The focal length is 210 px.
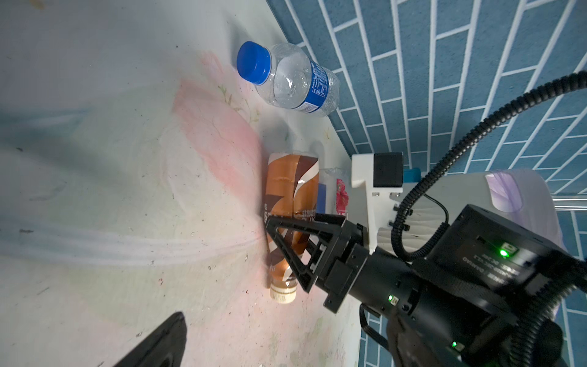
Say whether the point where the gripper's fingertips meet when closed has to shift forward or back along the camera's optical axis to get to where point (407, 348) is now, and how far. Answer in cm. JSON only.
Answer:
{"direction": "back", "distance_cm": 1.7}

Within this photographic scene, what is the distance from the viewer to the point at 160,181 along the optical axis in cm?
15.7

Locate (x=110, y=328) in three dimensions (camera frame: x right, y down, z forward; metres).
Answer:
(-0.114, 0.077, 0.133)

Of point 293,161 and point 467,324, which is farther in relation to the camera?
point 293,161

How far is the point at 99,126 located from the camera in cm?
12.8

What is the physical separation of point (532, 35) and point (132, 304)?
499 mm

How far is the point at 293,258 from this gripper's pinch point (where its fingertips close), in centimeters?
11.3

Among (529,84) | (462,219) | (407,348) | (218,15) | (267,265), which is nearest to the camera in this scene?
(407,348)

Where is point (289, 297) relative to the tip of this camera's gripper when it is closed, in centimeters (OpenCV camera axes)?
(0.5, 6.2, 16.3)

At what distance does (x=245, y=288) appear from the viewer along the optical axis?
0.764ft

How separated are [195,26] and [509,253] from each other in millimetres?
281

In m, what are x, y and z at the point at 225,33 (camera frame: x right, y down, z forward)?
(-0.060, -0.156, 0.205)

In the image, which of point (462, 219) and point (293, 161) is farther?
point (293, 161)

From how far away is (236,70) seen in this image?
0.713 ft

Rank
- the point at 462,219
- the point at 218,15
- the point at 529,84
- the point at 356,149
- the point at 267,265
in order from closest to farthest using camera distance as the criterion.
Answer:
the point at 462,219, the point at 218,15, the point at 267,265, the point at 529,84, the point at 356,149

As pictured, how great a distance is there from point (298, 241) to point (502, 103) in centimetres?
42.1

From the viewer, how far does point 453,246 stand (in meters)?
0.15

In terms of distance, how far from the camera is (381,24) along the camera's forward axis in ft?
0.92

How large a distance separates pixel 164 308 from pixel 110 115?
134 mm

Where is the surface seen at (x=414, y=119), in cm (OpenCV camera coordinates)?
(26.3, -15.4, 42.0)

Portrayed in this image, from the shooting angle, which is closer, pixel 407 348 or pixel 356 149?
pixel 407 348

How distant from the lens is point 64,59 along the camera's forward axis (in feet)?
0.38

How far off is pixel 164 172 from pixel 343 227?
15.9 cm

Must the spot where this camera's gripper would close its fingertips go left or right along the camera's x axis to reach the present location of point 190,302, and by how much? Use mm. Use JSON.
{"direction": "left", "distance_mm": 82}

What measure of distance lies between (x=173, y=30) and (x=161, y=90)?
0.162 feet

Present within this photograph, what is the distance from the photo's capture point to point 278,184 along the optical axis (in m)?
0.23

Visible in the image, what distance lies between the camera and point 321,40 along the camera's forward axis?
0.32 metres
